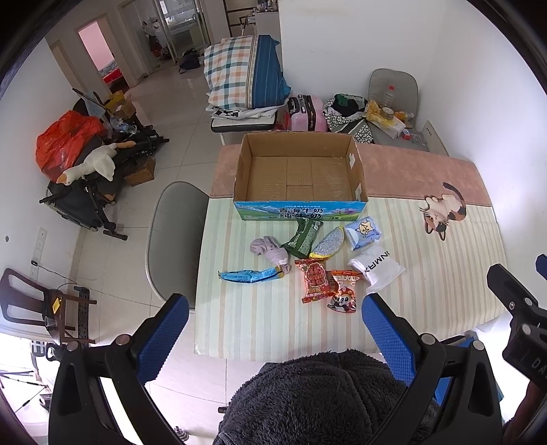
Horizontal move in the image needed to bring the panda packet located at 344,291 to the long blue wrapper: left.
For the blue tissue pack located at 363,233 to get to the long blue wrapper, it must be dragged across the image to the left.
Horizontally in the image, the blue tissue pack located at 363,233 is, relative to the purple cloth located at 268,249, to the right.
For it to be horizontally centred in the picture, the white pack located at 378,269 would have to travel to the left.
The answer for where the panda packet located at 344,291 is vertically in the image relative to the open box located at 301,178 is down.
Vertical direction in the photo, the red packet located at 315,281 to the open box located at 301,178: up.
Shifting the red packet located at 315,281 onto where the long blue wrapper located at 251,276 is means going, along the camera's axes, 6.1 inches to the left, 0.3 inches up and 1.2 inches forward.
